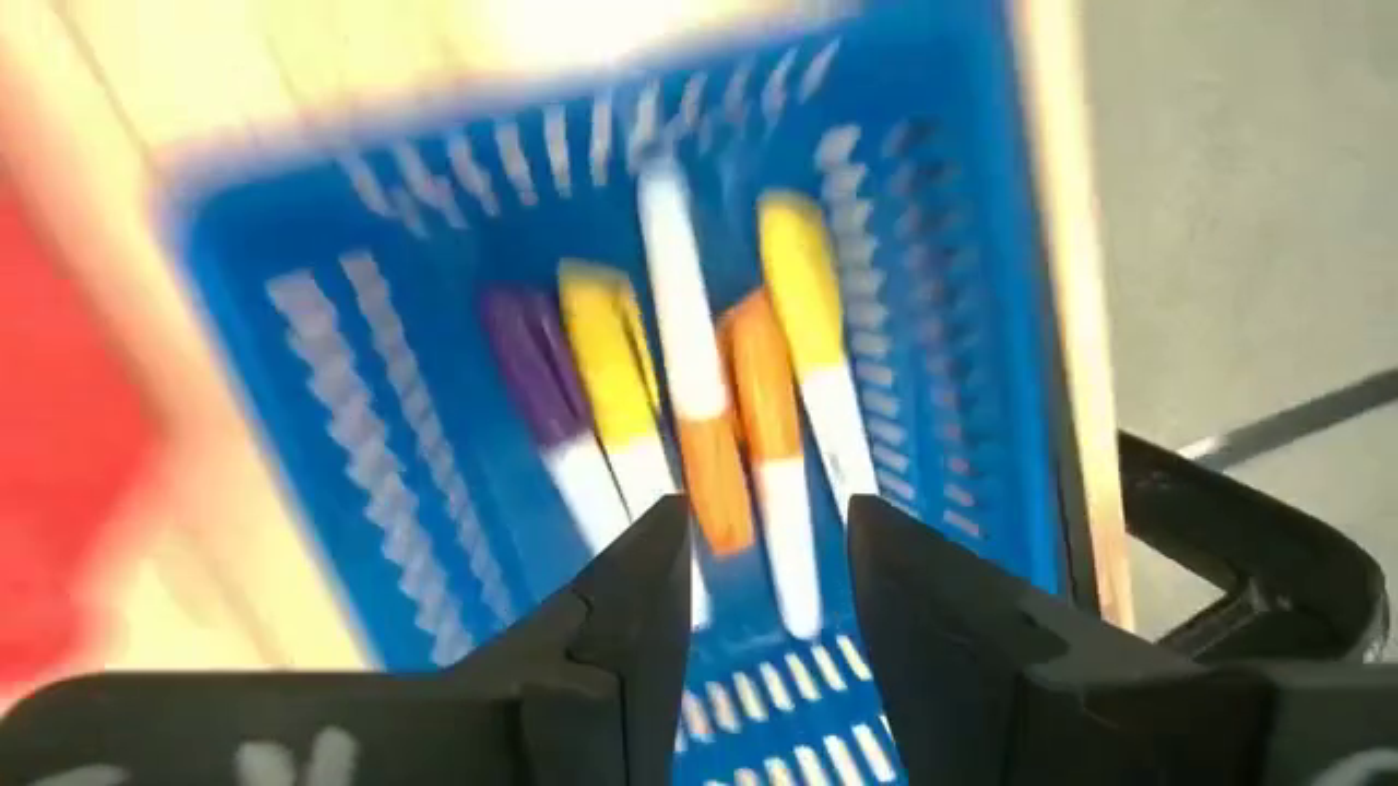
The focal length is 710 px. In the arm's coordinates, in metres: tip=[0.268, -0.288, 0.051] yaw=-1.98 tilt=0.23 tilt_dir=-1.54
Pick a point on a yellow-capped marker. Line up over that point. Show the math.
Yellow-capped marker: at (608, 350)
Going straight down, the gripper lands at: (706, 428)
Gap right in the picture ~ -0.021 m
Gap up in the picture ~ 0.017 m
Picture right, in the arm's axes = (cos(yaw), sin(yaw)) = (cos(-1.98), sin(-1.98)) = (-0.398, -0.917)
Picture up, in the arm's axes = (-sin(yaw), cos(yaw)) = (0.917, -0.398)
Move = gap right * picture right + gap up * picture up = -0.021 * (-0.398, -0.917) + 0.017 * (0.917, -0.398) = (0.024, 0.012) m
Goal = tip + move = (0.268, -0.288) + (0.024, 0.012) = (0.292, -0.276) m
Distance to move = sqrt(0.024**2 + 0.012**2) = 0.027 m
Lined up already (within 0.02 m)? 0.027 >= 0.02, so no
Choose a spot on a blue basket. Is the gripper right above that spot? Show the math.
Blue basket: at (341, 249)
Going straight down, the gripper lands at: (706, 428)
Gap right in the picture ~ -0.066 m
Gap up in the picture ~ 0.039 m
Picture right, in the arm's axes = (cos(yaw), sin(yaw)) = (cos(-1.98), sin(-1.98)) = (-0.398, -0.917)
Picture up, in the arm's axes = (-sin(yaw), cos(yaw)) = (0.917, -0.398)
Move = gap right * picture right + gap up * picture up = -0.066 * (-0.398, -0.917) + 0.039 * (0.917, -0.398) = (0.062, 0.045) m
Goal = tip + move = (0.268, -0.288) + (0.062, 0.045) = (0.330, -0.243) m
Distance to move = sqrt(0.062**2 + 0.045**2) = 0.077 m
Lined up (within 0.02 m)? 0.077 >= 0.02, so no
